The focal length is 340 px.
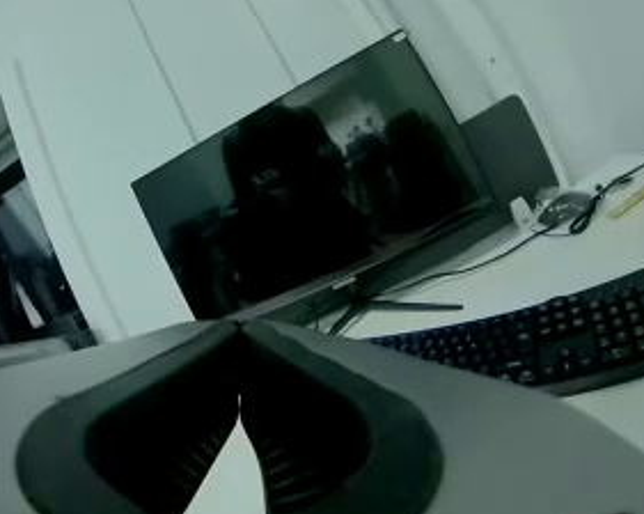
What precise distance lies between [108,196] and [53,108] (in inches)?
14.04

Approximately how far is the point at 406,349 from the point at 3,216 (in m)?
1.771

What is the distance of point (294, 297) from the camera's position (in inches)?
27.50

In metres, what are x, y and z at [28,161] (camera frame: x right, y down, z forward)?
(-0.931, -0.256, 0.838)

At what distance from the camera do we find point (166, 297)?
3.147 ft

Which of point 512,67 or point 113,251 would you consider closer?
point 512,67

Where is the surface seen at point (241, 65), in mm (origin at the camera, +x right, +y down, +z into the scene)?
(-196, -493, 793)

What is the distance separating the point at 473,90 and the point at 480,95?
20 millimetres

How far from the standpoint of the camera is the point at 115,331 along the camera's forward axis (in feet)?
3.201

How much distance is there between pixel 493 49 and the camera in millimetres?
696

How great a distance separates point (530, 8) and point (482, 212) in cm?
53.8

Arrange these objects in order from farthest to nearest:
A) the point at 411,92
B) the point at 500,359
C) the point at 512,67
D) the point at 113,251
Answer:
the point at 113,251
the point at 512,67
the point at 411,92
the point at 500,359

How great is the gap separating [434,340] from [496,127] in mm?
471

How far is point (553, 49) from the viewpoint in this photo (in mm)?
700

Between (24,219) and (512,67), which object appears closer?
(512,67)

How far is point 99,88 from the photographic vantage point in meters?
0.798

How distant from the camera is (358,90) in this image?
586 millimetres

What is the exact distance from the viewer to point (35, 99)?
31.49 inches

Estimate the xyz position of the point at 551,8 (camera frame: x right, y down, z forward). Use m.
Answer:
(0.583, -0.531, 0.648)

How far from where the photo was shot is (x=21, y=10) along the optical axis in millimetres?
709

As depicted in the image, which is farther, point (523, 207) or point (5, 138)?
point (5, 138)

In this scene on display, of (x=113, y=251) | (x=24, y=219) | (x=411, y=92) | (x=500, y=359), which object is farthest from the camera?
(x=24, y=219)

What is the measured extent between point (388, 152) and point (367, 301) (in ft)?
1.053
